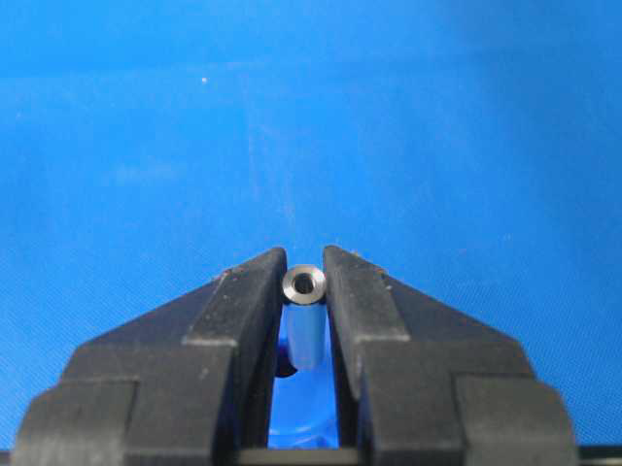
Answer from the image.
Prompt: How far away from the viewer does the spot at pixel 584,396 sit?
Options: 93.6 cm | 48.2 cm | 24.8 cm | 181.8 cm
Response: 24.8 cm

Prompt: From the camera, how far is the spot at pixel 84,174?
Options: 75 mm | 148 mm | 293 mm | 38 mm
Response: 293 mm

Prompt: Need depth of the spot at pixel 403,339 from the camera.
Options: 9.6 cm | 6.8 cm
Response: 9.6 cm

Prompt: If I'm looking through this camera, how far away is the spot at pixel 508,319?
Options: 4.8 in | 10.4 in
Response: 10.4 in

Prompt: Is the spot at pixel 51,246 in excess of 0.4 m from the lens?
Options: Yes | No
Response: No

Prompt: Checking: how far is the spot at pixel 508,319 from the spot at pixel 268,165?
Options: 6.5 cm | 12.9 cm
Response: 12.9 cm

